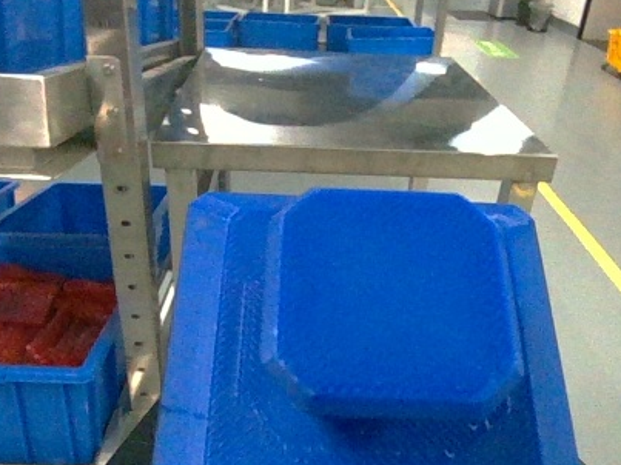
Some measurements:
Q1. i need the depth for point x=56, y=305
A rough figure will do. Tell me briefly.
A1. Around 1155mm.

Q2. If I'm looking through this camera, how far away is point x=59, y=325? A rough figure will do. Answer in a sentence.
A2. The camera is 1096mm from point x=59, y=325.

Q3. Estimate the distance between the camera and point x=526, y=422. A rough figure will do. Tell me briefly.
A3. 67mm or so.

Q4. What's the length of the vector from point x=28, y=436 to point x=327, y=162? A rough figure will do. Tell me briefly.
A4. Somewhere around 567mm.

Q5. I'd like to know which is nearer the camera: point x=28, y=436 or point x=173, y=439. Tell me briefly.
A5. point x=173, y=439

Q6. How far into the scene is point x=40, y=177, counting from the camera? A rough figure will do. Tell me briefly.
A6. 623mm or so.

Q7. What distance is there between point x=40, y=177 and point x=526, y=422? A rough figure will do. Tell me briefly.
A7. Roughly 633mm.

